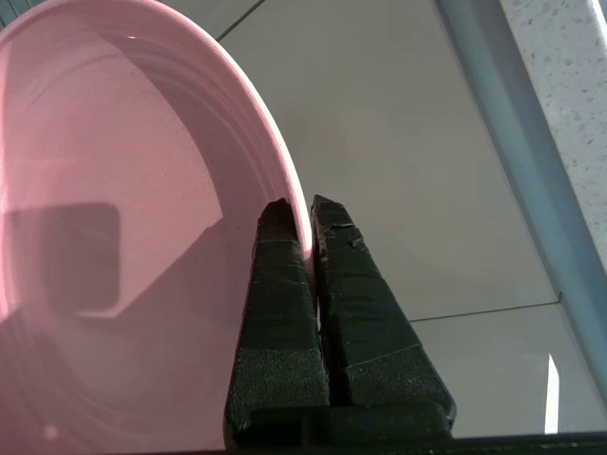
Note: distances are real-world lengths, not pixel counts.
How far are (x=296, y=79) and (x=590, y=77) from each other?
0.205 meters

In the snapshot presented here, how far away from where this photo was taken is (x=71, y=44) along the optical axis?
0.501ft

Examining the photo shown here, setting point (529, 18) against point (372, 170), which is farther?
point (372, 170)

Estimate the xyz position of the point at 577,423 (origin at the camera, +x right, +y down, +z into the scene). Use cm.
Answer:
(22.2, 15.9, 34.6)

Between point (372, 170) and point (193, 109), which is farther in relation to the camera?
point (372, 170)

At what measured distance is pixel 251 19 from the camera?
0.351m

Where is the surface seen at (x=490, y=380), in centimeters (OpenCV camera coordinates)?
(16.3, 13.5, 37.1)

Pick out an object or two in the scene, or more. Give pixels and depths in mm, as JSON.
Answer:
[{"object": "salmon-pink plate", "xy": [91, 241], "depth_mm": 182}]

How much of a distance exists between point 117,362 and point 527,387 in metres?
0.333

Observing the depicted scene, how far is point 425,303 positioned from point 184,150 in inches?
11.14

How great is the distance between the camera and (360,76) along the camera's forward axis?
0.322 m

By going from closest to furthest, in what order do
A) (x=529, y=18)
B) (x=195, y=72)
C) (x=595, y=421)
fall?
(x=195, y=72) → (x=529, y=18) → (x=595, y=421)

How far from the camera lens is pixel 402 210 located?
349 millimetres

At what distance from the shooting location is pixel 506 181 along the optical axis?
0.979 ft

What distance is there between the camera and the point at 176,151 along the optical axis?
0.524ft

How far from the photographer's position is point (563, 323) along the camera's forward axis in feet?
1.047

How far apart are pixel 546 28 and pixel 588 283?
6.78 inches

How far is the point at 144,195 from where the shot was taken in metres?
0.170
